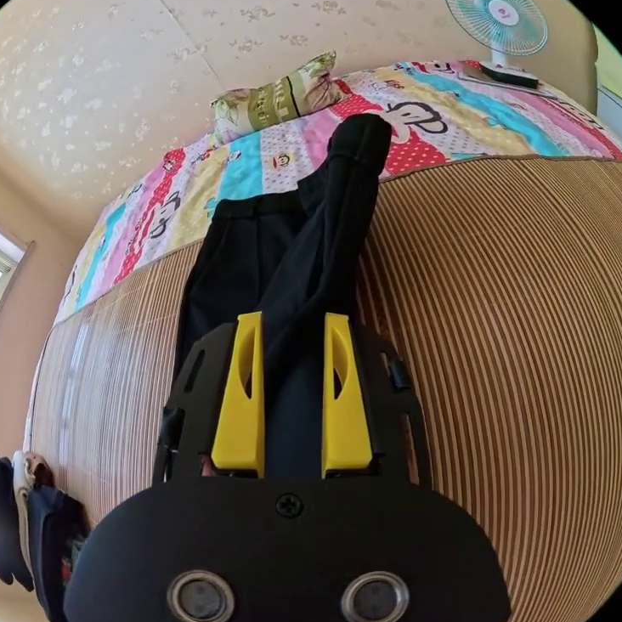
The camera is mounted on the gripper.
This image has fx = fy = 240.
### Farther one, the spot at 131,268 or the spot at 176,253?
A: the spot at 131,268 B: the spot at 176,253
A: the spot at 131,268

### Which one is closer up, the spot at 115,350 or the spot at 431,356?
A: the spot at 431,356 B: the spot at 115,350
A: the spot at 431,356

### what is distance of the spot at 195,275 to the camera
A: 31 cm B: 145 cm C: 312 cm D: 67 cm
A: 31 cm

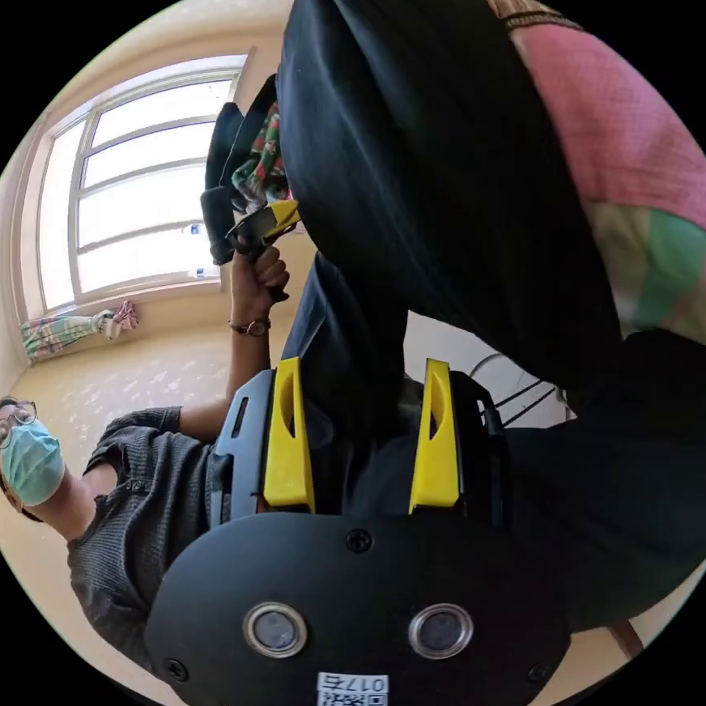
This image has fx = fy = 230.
### Farther one, the spot at 198,317 or the spot at 443,445?
A: the spot at 443,445 B: the spot at 198,317
B: the spot at 198,317

### Which one is closer up, the spot at 248,189 or the spot at 227,539?
A: the spot at 248,189 B: the spot at 227,539
B: the spot at 227,539

### what is distance of the spot at 373,540 to the camera
A: 6 cm B: 15 cm C: 10 cm D: 4 cm
D: 4 cm

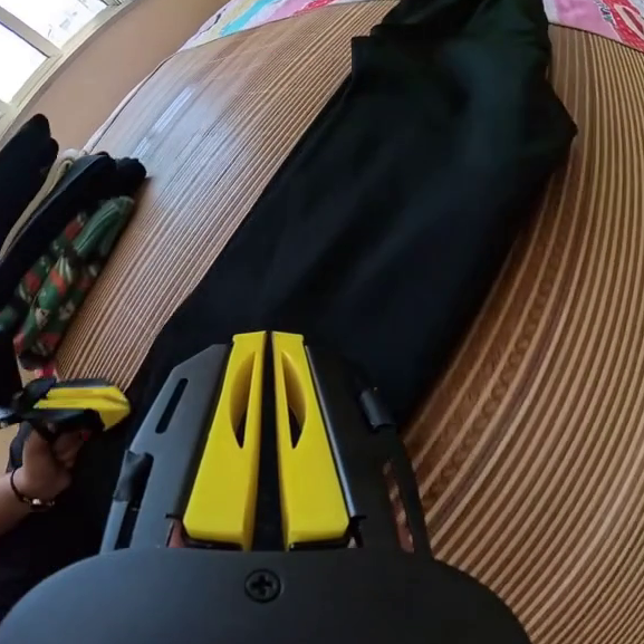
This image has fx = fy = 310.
### Farther one, the spot at 119,349 or the spot at 95,199?
A: the spot at 95,199 B: the spot at 119,349
A: the spot at 95,199

### Which one is closer up, the spot at 364,127 or the spot at 95,307?
A: the spot at 95,307 B: the spot at 364,127
B: the spot at 364,127

### what is distance of the spot at 508,165 to the camera
A: 37 cm B: 76 cm C: 18 cm
C: 18 cm

